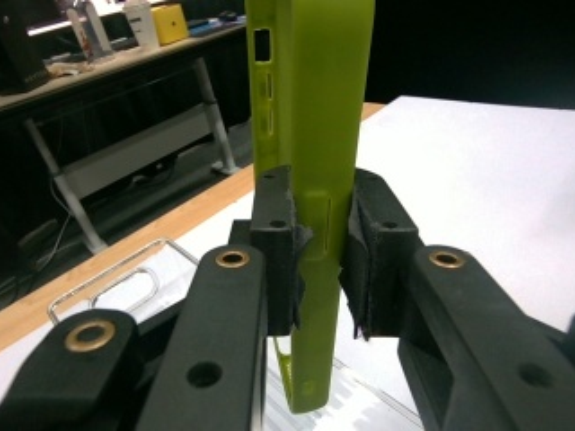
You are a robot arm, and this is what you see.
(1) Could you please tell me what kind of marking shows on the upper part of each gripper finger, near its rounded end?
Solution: A brass-coloured ring around a hole
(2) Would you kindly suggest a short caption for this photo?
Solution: Robot gripper holding a green phone case
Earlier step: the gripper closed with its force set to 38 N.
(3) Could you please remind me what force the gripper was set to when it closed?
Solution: 38 N
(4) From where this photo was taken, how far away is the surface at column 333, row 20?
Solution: 7.4 cm
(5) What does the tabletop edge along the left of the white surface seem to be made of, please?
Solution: It seems to be made of light-coloured wood.
